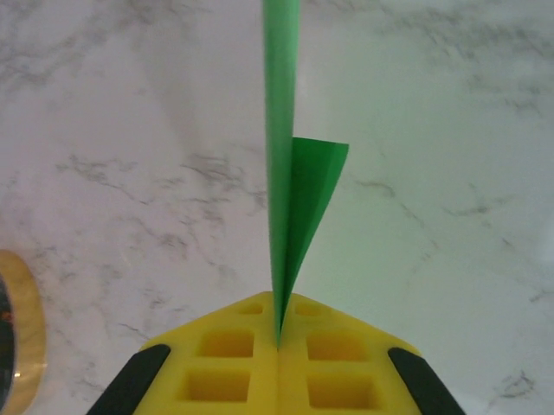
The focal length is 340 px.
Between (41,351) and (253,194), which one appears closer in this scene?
(253,194)

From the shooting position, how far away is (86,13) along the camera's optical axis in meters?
0.274

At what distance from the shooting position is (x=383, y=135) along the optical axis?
0.527 feet

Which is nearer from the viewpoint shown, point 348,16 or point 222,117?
point 348,16

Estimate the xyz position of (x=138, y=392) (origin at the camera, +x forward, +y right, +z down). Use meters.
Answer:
(0.050, -0.021, 0.028)

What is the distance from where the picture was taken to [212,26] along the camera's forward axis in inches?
8.34

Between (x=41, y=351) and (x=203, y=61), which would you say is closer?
(x=203, y=61)

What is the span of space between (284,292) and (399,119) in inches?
4.57

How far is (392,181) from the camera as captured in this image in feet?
0.518

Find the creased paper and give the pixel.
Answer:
[281, 130]

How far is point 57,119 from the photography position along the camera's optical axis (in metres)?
0.287

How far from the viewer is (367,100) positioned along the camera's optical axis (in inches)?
6.49

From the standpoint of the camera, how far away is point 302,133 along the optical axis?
0.180m

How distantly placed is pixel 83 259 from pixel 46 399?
0.126m

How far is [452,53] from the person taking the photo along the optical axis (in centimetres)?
14.8

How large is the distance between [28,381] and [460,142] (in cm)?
35.3

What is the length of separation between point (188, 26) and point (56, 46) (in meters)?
0.152

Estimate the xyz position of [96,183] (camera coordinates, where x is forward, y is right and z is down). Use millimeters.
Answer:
(259, -138, -17)
